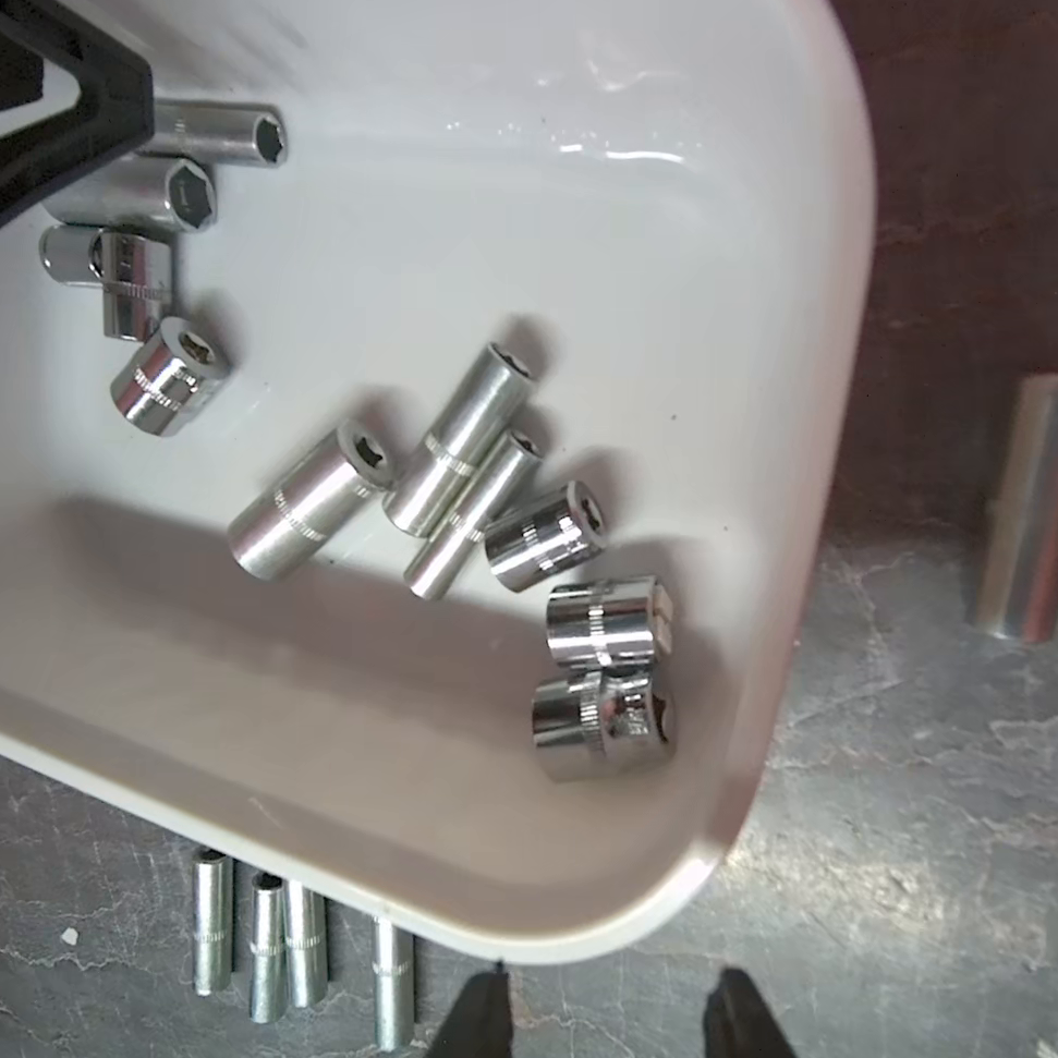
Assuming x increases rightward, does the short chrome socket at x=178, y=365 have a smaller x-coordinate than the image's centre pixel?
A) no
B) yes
B
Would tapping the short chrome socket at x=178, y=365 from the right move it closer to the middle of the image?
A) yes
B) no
B
